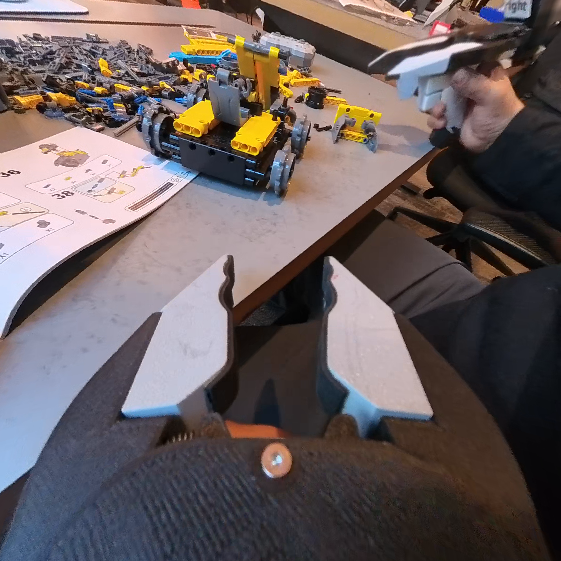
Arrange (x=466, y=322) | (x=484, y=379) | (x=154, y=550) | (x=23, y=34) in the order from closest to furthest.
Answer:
(x=154, y=550) → (x=484, y=379) → (x=466, y=322) → (x=23, y=34)

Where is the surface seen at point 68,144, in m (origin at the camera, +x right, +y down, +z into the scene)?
(-0.182, -0.116, 0.219)

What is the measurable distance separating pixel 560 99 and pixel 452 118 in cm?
69.7

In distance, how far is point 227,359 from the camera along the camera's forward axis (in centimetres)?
7.5

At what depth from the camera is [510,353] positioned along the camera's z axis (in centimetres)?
14.5

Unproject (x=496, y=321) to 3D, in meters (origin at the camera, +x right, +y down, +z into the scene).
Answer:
(0.141, 0.027, 0.168)

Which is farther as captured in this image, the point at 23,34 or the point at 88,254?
the point at 23,34

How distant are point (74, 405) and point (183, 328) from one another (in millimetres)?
32

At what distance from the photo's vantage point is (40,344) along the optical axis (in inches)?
4.80

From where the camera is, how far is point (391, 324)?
0.087 m

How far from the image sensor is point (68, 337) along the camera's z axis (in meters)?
0.126

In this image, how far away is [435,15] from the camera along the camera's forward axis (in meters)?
0.630

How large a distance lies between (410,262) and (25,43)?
1.780 ft

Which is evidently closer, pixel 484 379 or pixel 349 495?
pixel 349 495

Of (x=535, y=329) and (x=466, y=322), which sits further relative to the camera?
(x=466, y=322)

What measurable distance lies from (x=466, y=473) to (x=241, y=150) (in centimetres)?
22.2

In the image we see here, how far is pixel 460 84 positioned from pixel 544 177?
0.171m

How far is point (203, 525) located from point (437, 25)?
89.2 cm

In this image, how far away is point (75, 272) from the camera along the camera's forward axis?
149 millimetres

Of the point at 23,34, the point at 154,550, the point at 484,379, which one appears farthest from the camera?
the point at 23,34

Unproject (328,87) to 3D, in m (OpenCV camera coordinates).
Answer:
(0.089, -0.357, 0.476)

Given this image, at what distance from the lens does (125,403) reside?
0.063m

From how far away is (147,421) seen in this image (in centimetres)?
6.0
